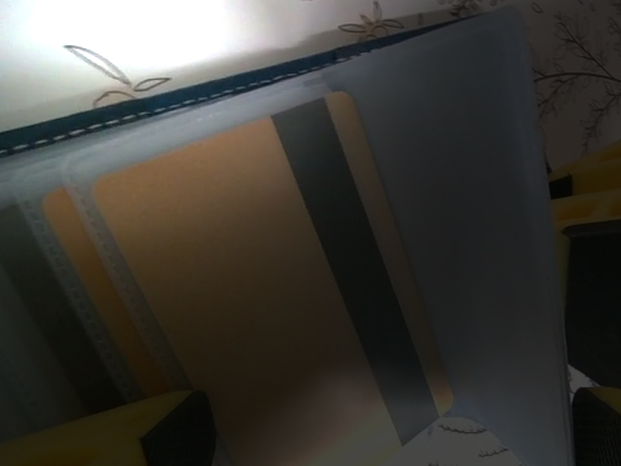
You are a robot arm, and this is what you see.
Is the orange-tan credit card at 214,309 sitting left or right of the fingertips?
Left, as far as I can tell.

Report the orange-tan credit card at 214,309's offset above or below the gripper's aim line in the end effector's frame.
Just 16 mm up.

